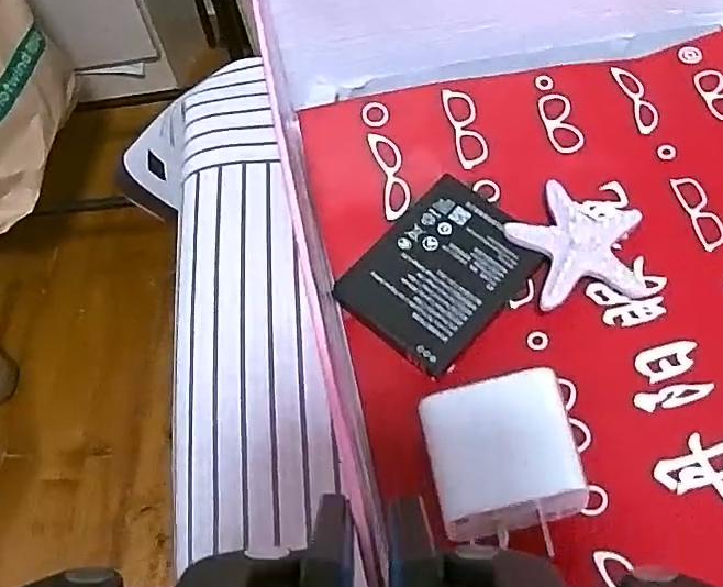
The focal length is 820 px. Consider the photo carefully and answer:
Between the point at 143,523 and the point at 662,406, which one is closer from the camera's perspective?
the point at 662,406

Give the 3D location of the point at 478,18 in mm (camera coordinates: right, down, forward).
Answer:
(46, -109, 310)

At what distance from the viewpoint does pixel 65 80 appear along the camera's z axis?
1104 millimetres

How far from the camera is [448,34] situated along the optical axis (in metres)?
0.315

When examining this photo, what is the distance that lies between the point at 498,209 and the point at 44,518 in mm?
887

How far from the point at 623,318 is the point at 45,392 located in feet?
3.238

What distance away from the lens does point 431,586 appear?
0.327 ft

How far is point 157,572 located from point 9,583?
0.691ft

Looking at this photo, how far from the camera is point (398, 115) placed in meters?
0.318

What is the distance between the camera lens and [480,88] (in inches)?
12.69

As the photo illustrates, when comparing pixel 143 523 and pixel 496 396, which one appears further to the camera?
pixel 143 523

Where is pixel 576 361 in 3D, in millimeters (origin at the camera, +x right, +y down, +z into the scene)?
(71, 22, 263)

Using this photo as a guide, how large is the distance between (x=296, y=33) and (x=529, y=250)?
12.2 centimetres

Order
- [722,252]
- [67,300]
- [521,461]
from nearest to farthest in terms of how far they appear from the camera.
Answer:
[521,461], [722,252], [67,300]

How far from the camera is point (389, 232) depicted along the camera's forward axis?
0.295 meters

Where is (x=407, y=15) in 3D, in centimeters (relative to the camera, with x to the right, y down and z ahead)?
(1.8, -10.8, 30.7)

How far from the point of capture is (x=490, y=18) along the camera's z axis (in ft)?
1.021

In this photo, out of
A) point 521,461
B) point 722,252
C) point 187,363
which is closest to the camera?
point 521,461

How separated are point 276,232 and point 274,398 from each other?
0.236 ft

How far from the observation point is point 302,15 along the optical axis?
0.987 ft

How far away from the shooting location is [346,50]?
1.036 feet

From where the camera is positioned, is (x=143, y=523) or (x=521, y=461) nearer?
(x=521, y=461)

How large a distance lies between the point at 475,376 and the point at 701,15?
191 millimetres
